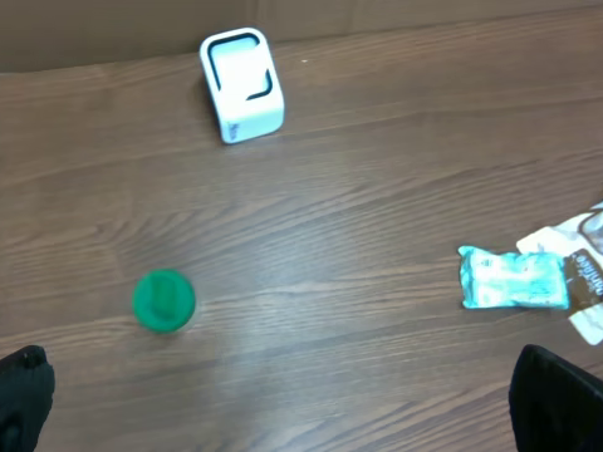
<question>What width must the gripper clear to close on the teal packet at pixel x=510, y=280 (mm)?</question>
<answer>67 mm</answer>
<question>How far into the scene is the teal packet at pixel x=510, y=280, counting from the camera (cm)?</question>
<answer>51.9 cm</answer>
